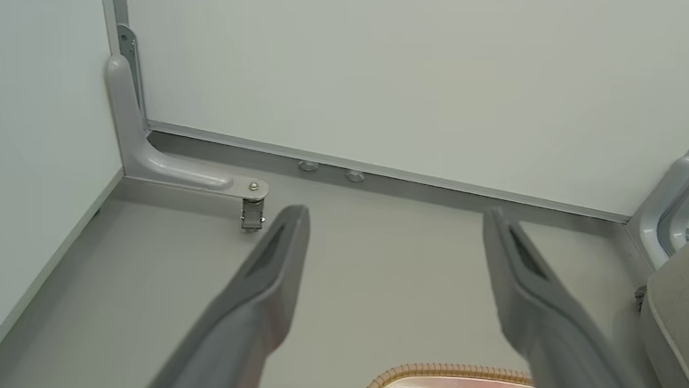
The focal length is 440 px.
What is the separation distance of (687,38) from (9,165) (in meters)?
0.922

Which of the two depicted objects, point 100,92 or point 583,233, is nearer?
point 100,92

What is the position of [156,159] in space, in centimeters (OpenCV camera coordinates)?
(-30.1, -5.4, 73.1)

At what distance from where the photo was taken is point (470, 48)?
27.40 inches

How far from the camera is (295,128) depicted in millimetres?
821

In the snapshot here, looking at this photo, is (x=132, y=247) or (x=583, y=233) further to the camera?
(x=583, y=233)

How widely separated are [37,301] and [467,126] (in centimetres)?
72.1

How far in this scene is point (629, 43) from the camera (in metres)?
0.657

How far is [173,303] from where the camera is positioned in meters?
0.646

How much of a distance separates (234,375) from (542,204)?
89.9 centimetres

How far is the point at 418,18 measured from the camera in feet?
2.226

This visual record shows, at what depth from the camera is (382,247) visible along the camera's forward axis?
2.629 feet

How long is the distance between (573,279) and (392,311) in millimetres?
387

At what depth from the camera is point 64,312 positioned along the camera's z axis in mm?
610

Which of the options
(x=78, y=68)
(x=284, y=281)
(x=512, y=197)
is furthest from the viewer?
(x=512, y=197)

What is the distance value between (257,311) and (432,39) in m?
0.684

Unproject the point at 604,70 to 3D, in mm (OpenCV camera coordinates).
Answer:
(427, -204, 688)

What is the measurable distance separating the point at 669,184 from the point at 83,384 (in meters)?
1.019

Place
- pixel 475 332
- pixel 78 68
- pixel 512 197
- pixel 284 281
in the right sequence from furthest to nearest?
pixel 512 197 → pixel 475 332 → pixel 78 68 → pixel 284 281

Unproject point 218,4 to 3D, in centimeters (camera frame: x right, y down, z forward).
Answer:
(-19.2, -29.0, 70.5)

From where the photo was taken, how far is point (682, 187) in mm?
787

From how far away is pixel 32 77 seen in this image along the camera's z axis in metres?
0.483

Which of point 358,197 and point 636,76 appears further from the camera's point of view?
point 358,197
